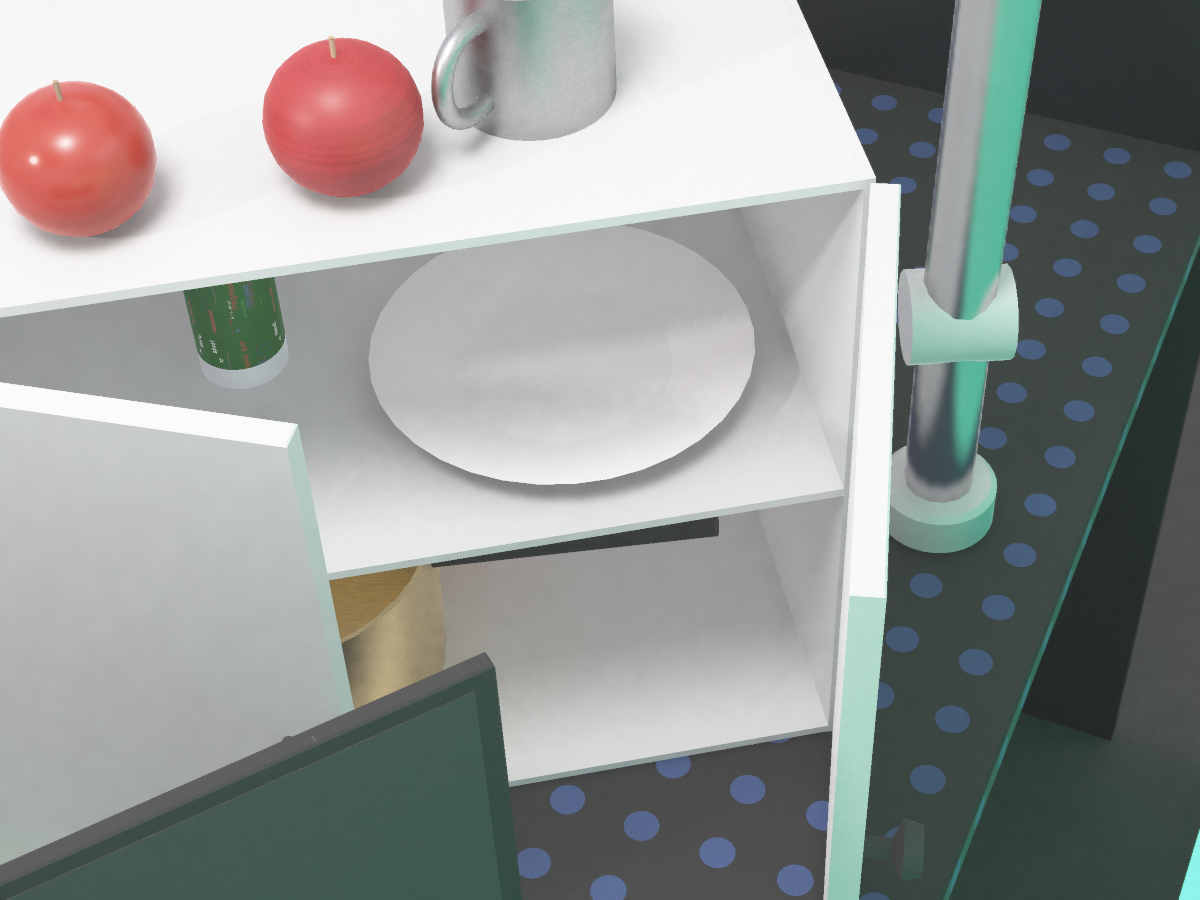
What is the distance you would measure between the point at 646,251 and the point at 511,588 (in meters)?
0.25

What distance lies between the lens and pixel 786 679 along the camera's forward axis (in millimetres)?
1297

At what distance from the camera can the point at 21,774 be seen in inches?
43.43

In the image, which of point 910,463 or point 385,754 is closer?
point 385,754

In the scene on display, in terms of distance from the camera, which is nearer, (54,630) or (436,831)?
(436,831)

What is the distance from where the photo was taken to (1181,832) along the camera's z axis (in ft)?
6.90

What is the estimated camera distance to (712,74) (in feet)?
3.40

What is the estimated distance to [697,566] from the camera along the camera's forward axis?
1.36m

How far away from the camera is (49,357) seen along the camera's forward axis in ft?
4.00

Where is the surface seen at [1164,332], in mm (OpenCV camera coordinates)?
(410, -85, 1534)

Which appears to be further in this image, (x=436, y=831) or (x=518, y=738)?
(x=518, y=738)

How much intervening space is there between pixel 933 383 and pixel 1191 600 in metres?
1.13

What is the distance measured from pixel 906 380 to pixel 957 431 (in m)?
0.18

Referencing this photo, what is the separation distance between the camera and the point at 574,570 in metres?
1.37

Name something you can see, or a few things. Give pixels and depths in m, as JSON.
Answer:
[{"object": "plate", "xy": [562, 355], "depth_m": 1.197}]

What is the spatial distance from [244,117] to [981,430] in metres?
0.63

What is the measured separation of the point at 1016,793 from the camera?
2142 millimetres

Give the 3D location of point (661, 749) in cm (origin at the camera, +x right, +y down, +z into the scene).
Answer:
(3.7, 17.9, 126.4)
